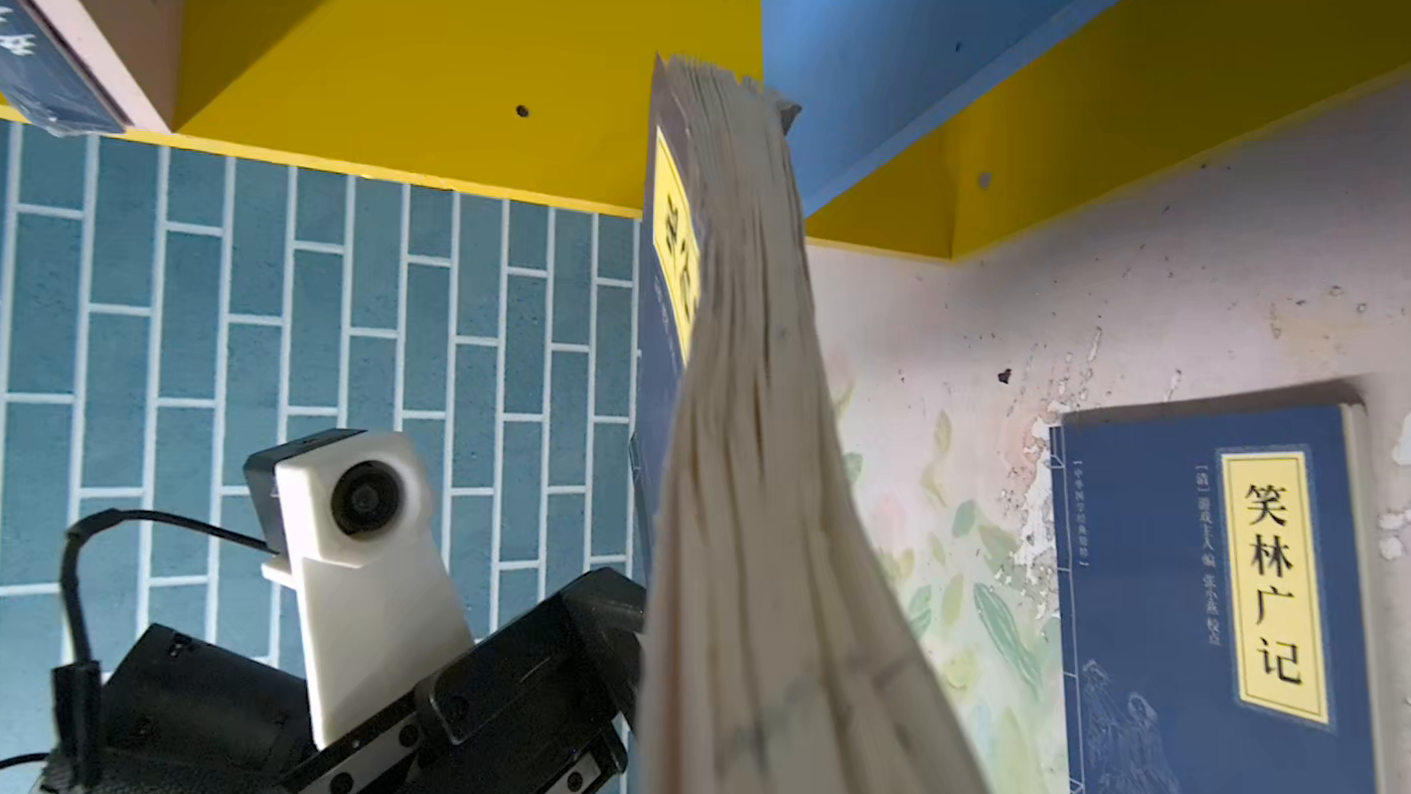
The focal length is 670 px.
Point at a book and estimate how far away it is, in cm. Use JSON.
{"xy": [1226, 737], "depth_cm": 27.1}
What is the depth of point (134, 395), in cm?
49.7
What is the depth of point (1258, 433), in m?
0.263
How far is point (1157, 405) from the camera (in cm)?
31.3
